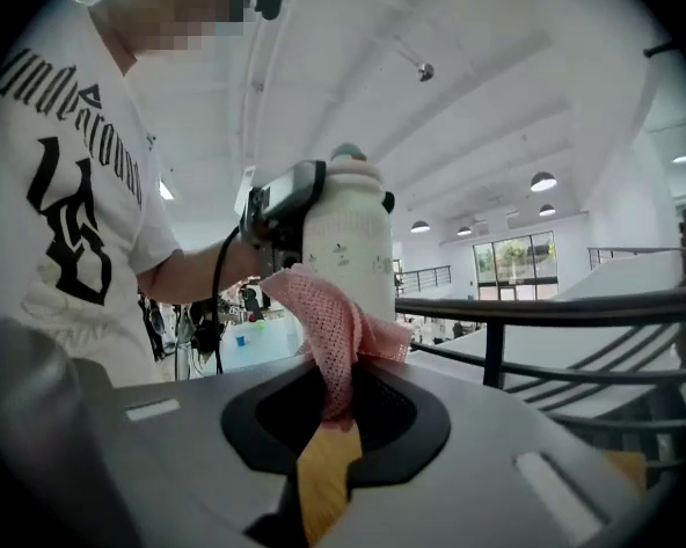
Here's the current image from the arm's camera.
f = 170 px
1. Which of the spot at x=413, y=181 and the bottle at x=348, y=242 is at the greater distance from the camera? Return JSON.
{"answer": "spot at x=413, y=181"}
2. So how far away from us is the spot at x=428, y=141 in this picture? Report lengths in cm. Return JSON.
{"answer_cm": 281.3}
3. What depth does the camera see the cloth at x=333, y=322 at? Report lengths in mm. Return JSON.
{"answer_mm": 98}
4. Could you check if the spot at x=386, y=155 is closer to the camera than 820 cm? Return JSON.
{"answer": true}
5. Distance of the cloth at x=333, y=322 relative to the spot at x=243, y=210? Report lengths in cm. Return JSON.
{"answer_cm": 17.5}
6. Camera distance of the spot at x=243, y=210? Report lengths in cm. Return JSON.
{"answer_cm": 18.5}
